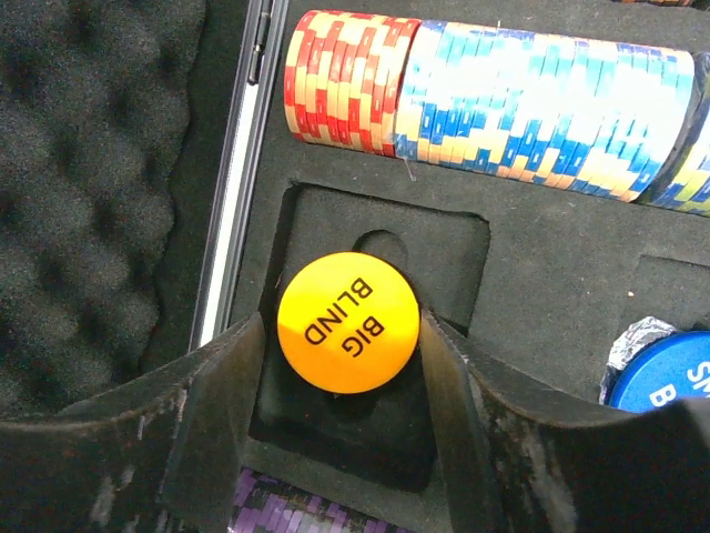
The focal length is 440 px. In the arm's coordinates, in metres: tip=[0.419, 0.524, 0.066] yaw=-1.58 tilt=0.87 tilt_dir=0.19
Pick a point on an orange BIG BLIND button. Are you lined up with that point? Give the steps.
Orange BIG BLIND button: at (348, 318)
Going straight down, the gripper lands at: (340, 326)
Error right in the image: about 0.006 m
Error up in the image: about 0.004 m
Image right, in the arm's axes = (cos(yaw), sin(yaw)) = (cos(-1.58), sin(-1.58)) = (-0.009, -1.000)
Image up, in the arm's axes = (-sin(yaw), cos(yaw)) = (1.000, -0.009)
Move = error right * image right + error up * image up = 0.006 * (-0.009, -1.000) + 0.004 * (1.000, -0.009) = (0.004, -0.006) m
New position = tip + move = (0.419, 0.524) + (0.004, -0.006) = (0.423, 0.518) m
Length of the move = sqrt(0.004^2 + (-0.006)^2) = 0.007 m
Lined up (within 0.02 m)? 0.007 < 0.02, so yes
